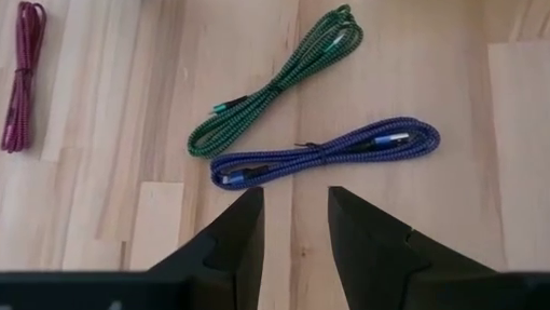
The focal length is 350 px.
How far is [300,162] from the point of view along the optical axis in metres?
0.260

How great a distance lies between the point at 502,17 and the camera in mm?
253

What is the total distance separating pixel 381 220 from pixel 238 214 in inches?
1.30

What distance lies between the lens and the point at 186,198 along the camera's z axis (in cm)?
28.9

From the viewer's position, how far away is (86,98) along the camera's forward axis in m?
0.337

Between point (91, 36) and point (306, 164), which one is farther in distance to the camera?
point (91, 36)

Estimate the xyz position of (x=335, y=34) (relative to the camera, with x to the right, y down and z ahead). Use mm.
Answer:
(46, -92, 263)

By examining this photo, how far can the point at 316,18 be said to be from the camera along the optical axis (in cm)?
29.0

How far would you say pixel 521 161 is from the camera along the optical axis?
0.763 feet

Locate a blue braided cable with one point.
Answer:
(327, 153)

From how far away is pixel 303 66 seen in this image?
0.269 m

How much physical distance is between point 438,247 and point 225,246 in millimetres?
40

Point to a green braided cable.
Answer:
(280, 83)

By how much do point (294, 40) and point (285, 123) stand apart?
0.239ft

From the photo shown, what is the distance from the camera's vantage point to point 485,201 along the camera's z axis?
0.234 metres

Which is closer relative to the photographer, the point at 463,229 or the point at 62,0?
the point at 463,229

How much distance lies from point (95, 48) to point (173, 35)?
9.0 centimetres

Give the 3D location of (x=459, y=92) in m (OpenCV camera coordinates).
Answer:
(0.132, -0.045, 0.250)

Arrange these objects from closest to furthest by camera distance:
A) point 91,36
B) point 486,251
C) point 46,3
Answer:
point 486,251, point 91,36, point 46,3
